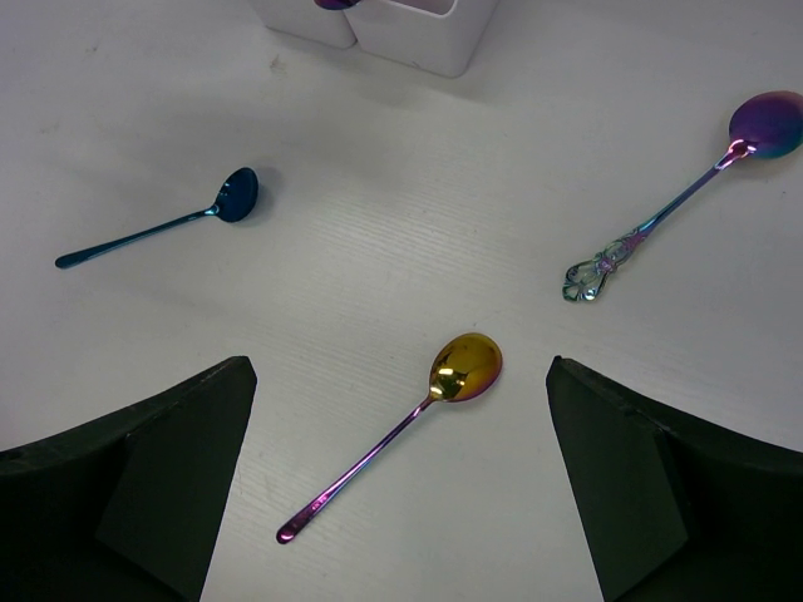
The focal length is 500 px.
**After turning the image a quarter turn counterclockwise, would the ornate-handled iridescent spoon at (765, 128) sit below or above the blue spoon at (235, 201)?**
above

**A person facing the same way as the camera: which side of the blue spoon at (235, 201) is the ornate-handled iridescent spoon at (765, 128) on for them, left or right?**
right

